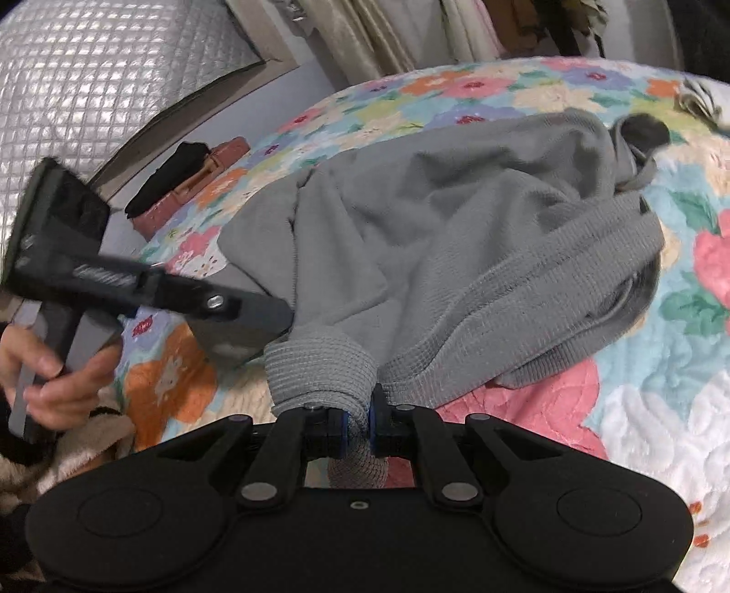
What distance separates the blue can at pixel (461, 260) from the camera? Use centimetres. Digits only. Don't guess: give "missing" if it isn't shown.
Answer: missing
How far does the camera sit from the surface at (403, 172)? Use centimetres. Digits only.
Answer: 28.6
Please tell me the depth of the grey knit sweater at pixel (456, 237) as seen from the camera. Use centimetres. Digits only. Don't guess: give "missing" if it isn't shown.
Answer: 22.6
